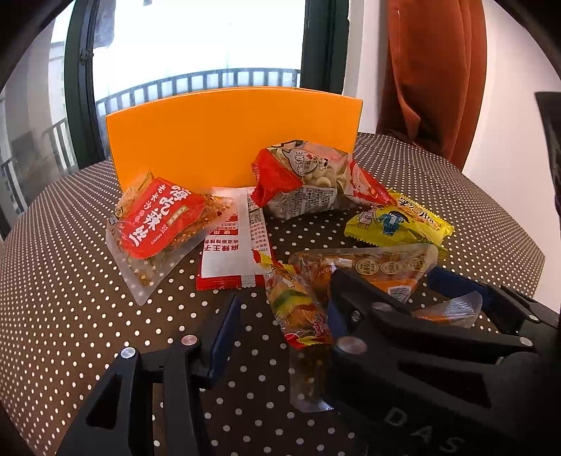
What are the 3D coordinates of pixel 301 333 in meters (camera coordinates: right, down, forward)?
(0.009, 0.042, 0.097)

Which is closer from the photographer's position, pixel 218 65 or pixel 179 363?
pixel 179 363

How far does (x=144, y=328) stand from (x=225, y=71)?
2093mm

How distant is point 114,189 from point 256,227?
0.261m

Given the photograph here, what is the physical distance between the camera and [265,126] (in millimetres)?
200

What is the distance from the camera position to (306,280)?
0.409ft

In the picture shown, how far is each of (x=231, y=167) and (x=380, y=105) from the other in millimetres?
611

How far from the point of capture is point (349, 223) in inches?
7.16

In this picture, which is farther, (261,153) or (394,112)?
(394,112)

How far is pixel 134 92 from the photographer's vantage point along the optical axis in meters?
1.222

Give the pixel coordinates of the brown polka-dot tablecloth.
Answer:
(70, 280)

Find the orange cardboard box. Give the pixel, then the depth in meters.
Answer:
[231,140], 0.200 meters

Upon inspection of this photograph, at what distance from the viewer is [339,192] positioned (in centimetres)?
18.5

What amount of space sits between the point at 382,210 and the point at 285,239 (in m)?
0.089

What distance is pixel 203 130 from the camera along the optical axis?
18.2 cm

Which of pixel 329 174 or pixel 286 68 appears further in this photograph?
pixel 286 68

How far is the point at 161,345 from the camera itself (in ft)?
0.350

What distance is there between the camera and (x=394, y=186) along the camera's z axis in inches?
11.41

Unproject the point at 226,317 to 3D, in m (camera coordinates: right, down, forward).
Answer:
(-0.024, 0.031, 0.087)
